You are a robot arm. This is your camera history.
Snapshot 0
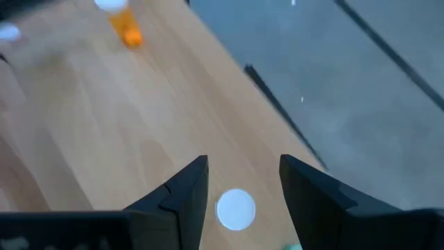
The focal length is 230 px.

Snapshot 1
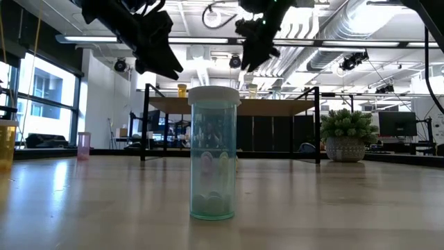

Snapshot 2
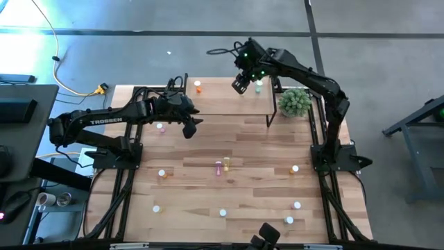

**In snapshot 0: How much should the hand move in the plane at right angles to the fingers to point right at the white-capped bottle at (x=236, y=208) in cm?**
left 0.4, down 4.8

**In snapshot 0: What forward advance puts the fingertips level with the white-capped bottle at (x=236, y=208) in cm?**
2.5

